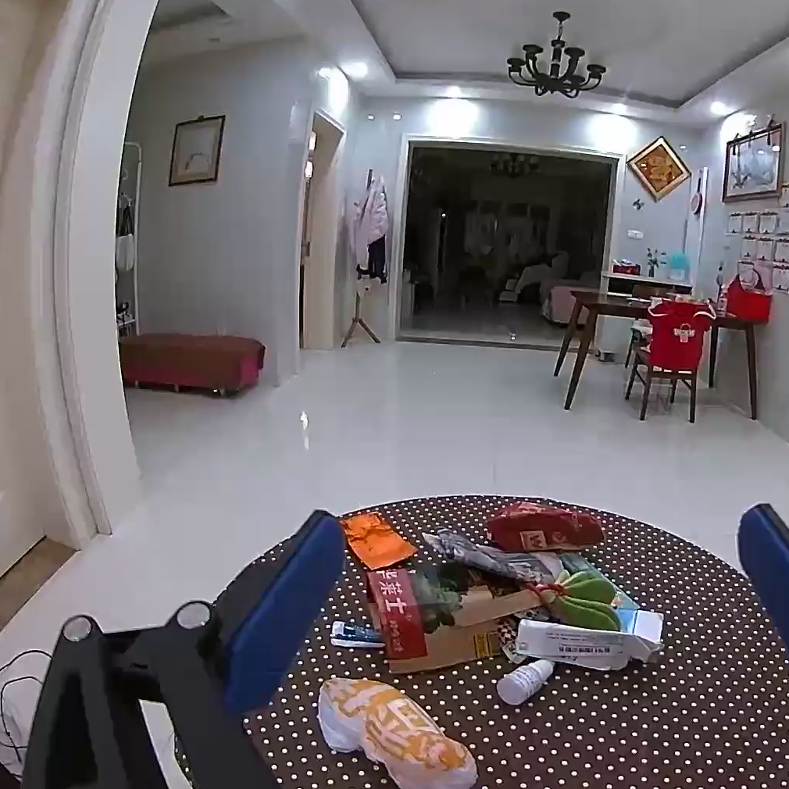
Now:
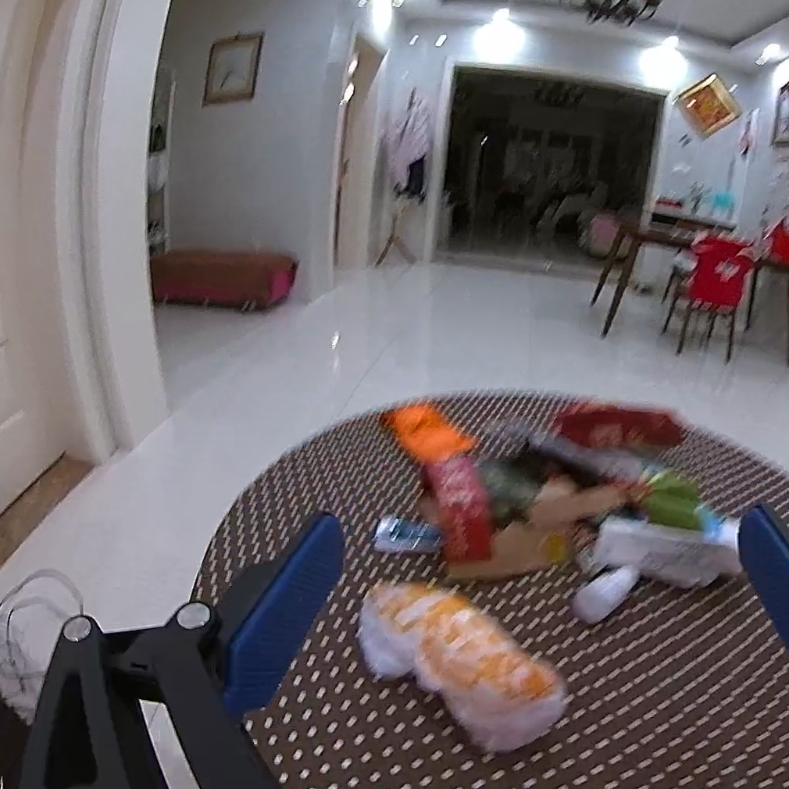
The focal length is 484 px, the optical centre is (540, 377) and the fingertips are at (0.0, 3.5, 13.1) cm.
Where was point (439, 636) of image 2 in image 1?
[377, 720]
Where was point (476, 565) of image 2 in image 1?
[412, 660]
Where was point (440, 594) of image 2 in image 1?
[379, 687]
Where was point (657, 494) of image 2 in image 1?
[570, 594]
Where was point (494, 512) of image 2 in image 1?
[423, 618]
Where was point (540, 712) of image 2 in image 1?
[456, 780]
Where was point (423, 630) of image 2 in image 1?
[365, 715]
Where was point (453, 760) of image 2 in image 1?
out of view
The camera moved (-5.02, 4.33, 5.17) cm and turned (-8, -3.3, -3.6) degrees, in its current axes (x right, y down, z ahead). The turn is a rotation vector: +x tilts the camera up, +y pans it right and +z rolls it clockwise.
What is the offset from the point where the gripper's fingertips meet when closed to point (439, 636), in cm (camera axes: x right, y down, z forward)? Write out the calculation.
In image 1: (377, 720)
Lens distortion: too large to triangulate
Estimated depth ≈ 23.0 cm
Right of the camera ≈ -5.4 cm
Down from the camera ≈ 14.0 cm
From the fingertips = (right, down, depth) − fingertips = (-5.4, 14.0, 23.0) − (0.0, 3.5, 13.1) = (-5.4, 10.5, 9.9) cm
Between the fingers? no
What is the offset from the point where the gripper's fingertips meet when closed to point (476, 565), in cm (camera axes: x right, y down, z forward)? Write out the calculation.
In image 1: (412, 660)
Lens distortion: too large to triangulate
Estimated depth ≈ 31.6 cm
Right of the camera ≈ -4.5 cm
Down from the camera ≈ 13.0 cm
From the fingertips = (right, down, depth) − fingertips = (-4.5, 13.0, 31.6) − (0.0, 3.5, 13.1) = (-4.5, 9.5, 18.5) cm
Between the fingers? no
